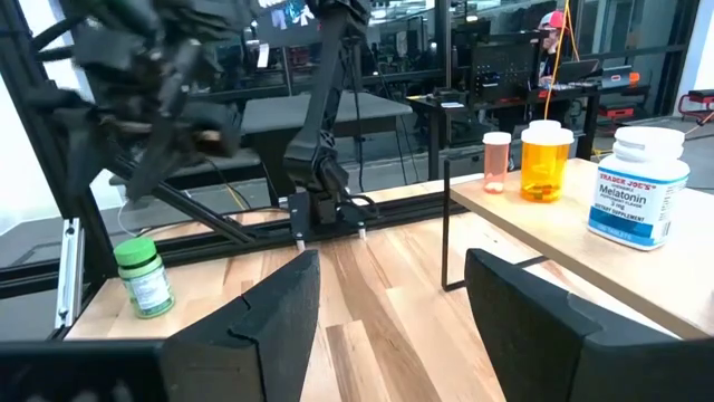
If the robot exchanged the positions of the white bottle near (643, 173) and the small bottle near (497, 140), would the white bottle near (643, 173) appear on the right or left of the small bottle near (497, 140)? -> left
Measuring each object's horizontal distance from the right edge of the image, which is farther, the green cap near (135, 251) or the small bottle near (497, 140)? -> the green cap
Which side of the green cap near (135, 251), left or right, should a spoon go if it must sit between the green cap near (135, 251) and the white bottle near (643, 173) in the picture? -> right
Towing the white bottle near (643, 173) and the small bottle near (497, 140) away from the lens together, is the white bottle near (643, 173) the trailing one? -> yes
Would the small bottle near (497, 140) take up more of the picture if it were relocated to the white bottle near (643, 173)'s position? -> yes
